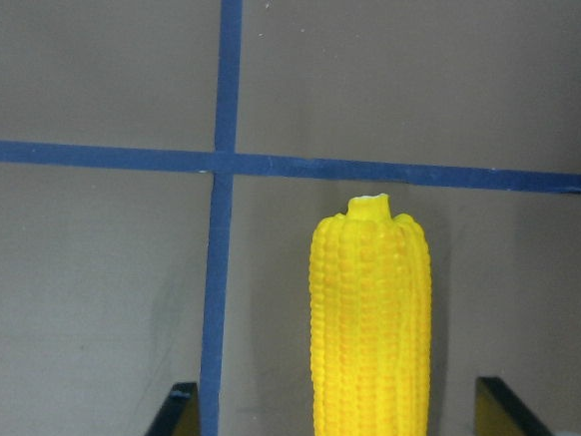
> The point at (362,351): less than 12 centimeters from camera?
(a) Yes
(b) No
(b)
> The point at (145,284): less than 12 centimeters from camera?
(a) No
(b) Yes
(a)
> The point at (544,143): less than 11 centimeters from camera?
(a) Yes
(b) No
(b)
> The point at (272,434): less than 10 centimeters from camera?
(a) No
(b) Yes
(a)
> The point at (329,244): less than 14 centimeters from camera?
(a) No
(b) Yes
(a)
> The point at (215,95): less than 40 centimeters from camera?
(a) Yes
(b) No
(a)
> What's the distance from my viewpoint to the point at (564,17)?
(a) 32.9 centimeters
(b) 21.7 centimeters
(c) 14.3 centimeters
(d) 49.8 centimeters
(b)
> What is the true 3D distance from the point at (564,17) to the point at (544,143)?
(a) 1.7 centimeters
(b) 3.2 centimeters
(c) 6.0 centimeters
(c)
